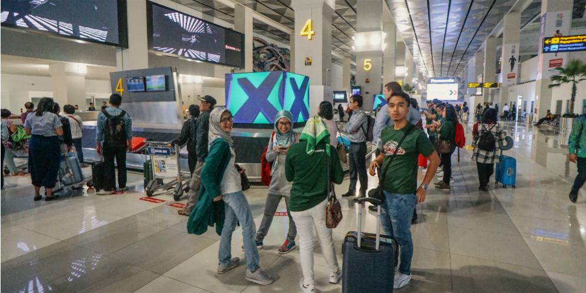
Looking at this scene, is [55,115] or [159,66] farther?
[159,66]

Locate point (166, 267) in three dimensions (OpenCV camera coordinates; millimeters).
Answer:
(-1265, 1218, 3215)

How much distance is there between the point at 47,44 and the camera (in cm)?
1373

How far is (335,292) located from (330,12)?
499 inches

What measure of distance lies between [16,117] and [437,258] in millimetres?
15549

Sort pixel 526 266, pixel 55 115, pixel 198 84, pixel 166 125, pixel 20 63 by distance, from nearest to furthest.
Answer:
pixel 526 266, pixel 55 115, pixel 166 125, pixel 20 63, pixel 198 84

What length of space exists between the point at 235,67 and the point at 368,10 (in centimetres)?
817

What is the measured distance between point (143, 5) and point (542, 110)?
23.3m

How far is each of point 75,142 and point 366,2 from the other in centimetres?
1510

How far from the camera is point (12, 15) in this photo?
27.9ft

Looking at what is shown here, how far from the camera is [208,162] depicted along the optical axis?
2.70 meters

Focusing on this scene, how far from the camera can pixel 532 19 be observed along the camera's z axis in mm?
23672

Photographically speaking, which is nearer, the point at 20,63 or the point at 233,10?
the point at 20,63

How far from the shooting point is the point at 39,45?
1341 centimetres

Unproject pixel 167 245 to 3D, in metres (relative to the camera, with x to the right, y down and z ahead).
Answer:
(-1.46, 1.15, 3.75)

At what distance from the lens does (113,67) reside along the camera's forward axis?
56.3 ft

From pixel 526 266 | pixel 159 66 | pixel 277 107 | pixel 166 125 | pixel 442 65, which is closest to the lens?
pixel 526 266

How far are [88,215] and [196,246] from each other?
228cm

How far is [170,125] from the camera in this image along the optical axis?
31.2 ft

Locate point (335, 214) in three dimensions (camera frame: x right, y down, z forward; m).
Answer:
(0.33, 0.53, 2.48)

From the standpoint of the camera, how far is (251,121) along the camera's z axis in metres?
8.09

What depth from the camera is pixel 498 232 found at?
13.5 feet
